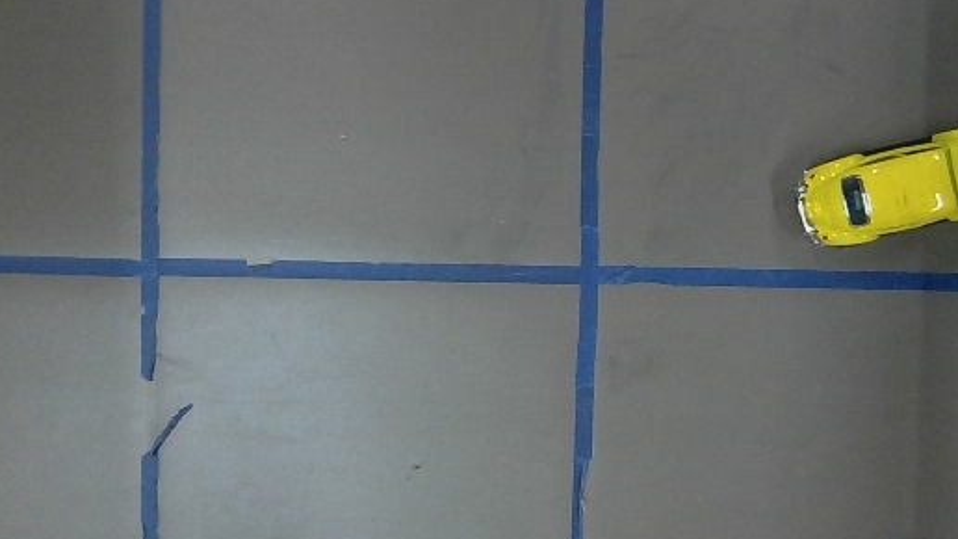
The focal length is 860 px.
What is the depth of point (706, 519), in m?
0.481
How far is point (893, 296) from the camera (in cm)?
47.2
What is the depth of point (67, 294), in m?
0.484
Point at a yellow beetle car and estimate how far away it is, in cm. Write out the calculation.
Pixel: (951, 175)
Edge pixels: (896, 148), (914, 227)
Size in the image = √((914 - 896)² + (227 - 148)²) = 81 px
True size ≈ 4.2 cm
Depth = focal length × true size / size in the image = 860 × 4.2 / 81 = 44.6 cm
